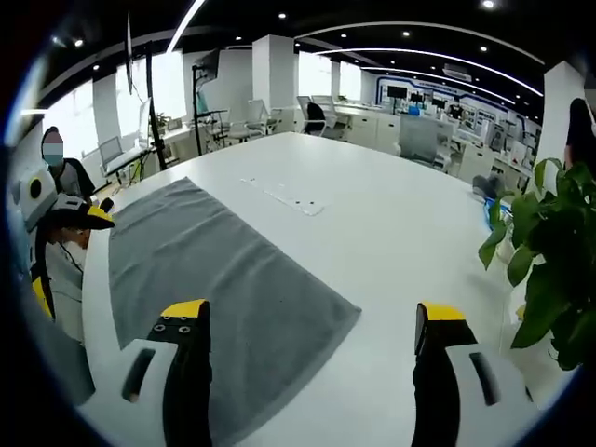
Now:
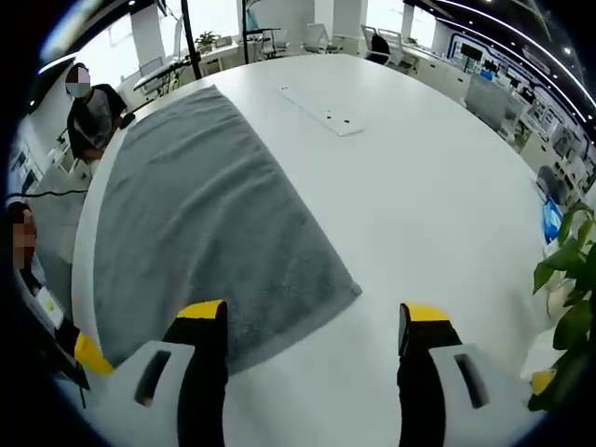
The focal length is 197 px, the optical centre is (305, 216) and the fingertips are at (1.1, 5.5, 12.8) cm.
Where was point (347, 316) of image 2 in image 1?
[357, 329]
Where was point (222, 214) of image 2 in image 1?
[251, 288]
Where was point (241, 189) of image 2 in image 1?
[257, 268]
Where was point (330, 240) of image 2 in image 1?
[329, 286]
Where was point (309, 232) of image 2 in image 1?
[314, 284]
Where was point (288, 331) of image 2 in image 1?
[318, 355]
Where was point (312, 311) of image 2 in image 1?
[334, 332]
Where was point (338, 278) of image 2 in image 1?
[343, 306]
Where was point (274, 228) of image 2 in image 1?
[290, 288]
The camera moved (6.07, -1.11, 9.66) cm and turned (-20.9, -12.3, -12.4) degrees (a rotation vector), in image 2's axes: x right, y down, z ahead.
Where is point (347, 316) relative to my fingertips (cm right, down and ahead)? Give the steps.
Match in image 1: (357, 329)
Lens distortion: too large to triangulate
Estimated depth ≈ 14.7 cm
Right of the camera ≈ 3.5 cm
Down from the camera ≈ 8.4 cm
Offset = (right, down, depth) - fingertips = (3.5, 8.4, 14.7) - (1.1, 5.5, 12.8) = (2.4, 2.9, 1.9) cm
Between the fingers? no
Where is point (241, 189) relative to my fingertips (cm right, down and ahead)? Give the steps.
Match in image 1: (257, 268)
Lens distortion: small
Corrected for the turn = (257, 268) rotated by (20.9, 12.3, 12.4) degrees = (299, 188)
Shift in x = 299 - 241 = 58 px
Pixels from centre = 299 - 305 = -6 px
Depth = (focal length · move right - pixels from centre · move ahead) / shift = (197 · 6.07 - (-6) · 9.66) / 58 = (1195.79 - (-57.96)) / 58 = 1253.75 / 58 = 21.6 cm
Right of the camera ≈ -7.4 cm
Down from the camera ≈ -3.1 cm
Offset = (right, down, depth) - fingertips = (-7.4, -3.1, 21.6) - (1.1, 5.5, 12.8) = (-8.5, -8.6, 8.8) cm
Between the fingers? no
